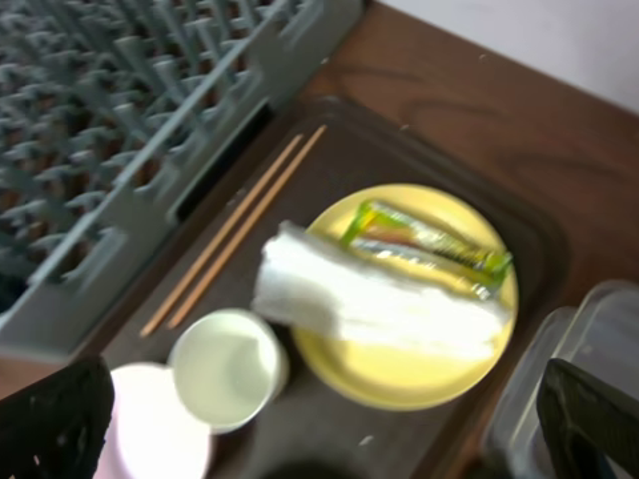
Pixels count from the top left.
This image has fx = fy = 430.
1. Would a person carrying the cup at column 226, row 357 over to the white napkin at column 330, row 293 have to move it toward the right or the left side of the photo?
right
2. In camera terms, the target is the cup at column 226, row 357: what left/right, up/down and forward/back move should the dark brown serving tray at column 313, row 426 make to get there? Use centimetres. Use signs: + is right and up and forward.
[-6.6, 6.1, -1.8]
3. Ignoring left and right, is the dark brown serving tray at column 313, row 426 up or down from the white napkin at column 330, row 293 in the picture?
down
